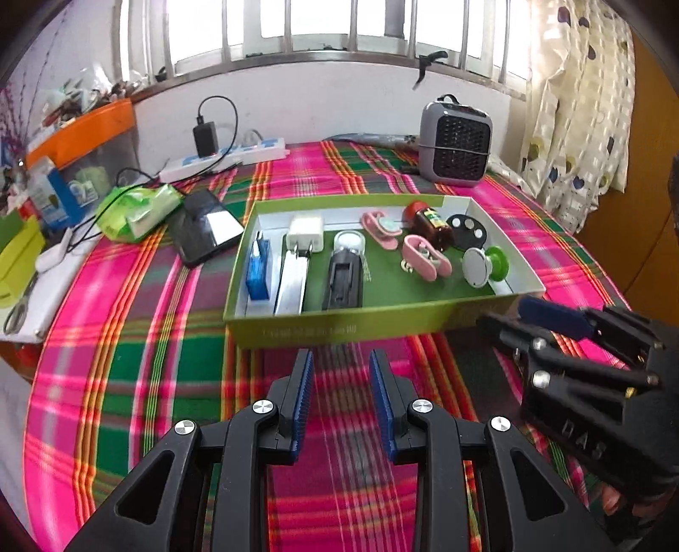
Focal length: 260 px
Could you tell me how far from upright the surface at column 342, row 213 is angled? about 8°
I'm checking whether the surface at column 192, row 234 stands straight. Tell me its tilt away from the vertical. about 89°
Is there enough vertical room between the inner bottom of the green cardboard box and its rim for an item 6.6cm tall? no
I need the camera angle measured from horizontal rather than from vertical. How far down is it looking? about 44°
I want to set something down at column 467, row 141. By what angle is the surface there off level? about 84°
